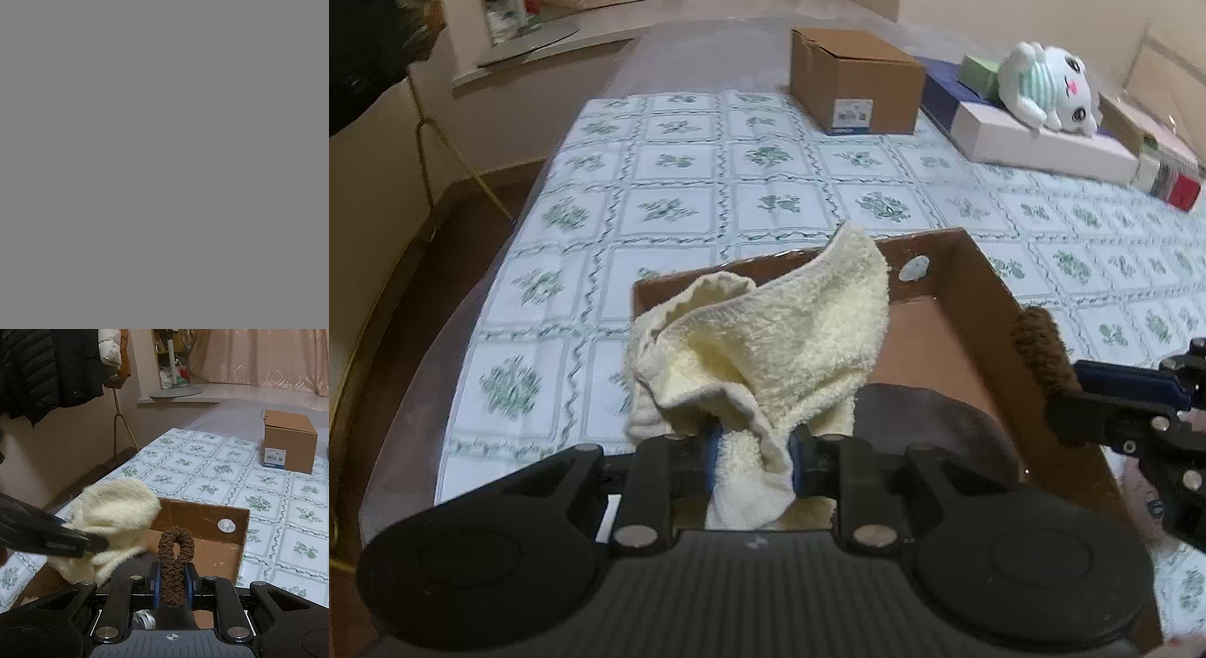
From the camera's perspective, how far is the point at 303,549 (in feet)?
0.911

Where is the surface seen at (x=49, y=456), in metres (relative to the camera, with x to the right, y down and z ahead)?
(-0.720, -0.245, 1.263)

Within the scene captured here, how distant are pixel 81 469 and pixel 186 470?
117.7cm

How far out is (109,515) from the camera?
23.0 cm

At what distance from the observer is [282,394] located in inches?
54.28

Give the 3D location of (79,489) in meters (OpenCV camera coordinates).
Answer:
(-0.596, -0.035, 1.492)

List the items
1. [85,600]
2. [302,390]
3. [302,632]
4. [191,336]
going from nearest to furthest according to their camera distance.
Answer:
[302,632], [85,600], [302,390], [191,336]

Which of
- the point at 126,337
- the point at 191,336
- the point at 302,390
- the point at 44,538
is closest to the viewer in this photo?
the point at 44,538

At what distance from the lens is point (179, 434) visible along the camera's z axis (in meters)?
0.691

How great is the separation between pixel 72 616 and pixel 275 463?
0.515 metres

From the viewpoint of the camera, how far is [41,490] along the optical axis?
1.274m

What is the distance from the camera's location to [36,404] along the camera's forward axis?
0.708 m

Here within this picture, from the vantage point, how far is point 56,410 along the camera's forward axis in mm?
1203

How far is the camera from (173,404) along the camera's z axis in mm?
1476

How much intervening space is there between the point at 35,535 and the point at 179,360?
6.988 feet

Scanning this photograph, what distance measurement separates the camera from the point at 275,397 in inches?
51.49

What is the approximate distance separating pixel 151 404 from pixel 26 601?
5.200 feet

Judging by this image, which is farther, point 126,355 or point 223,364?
point 223,364

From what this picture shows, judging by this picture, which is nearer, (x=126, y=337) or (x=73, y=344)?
(x=73, y=344)

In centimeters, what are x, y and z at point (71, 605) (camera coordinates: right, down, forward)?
(-3.2, 3.8, 6.5)

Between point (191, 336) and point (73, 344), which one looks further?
point (191, 336)

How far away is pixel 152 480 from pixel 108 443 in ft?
4.145

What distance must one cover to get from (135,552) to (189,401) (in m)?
1.353
